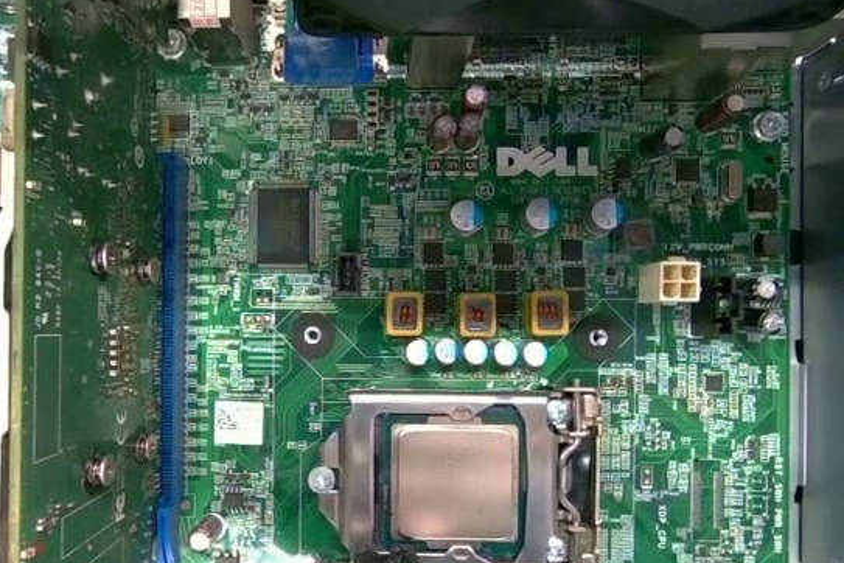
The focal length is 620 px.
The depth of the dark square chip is 0.16 meters.
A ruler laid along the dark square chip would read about 0.02 meters.
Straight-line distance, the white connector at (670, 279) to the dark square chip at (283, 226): 0.10 meters.
